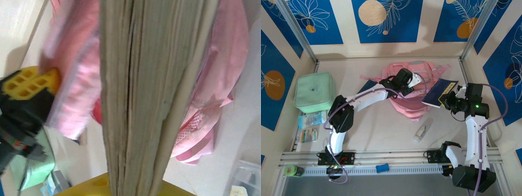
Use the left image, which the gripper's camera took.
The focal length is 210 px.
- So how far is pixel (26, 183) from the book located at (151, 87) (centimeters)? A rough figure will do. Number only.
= 76
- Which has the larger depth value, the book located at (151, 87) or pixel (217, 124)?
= pixel (217, 124)
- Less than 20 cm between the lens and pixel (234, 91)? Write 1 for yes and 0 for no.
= 0
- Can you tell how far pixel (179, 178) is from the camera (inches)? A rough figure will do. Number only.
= 13
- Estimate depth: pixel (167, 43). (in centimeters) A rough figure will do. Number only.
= 6
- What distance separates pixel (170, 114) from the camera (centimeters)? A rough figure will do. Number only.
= 6
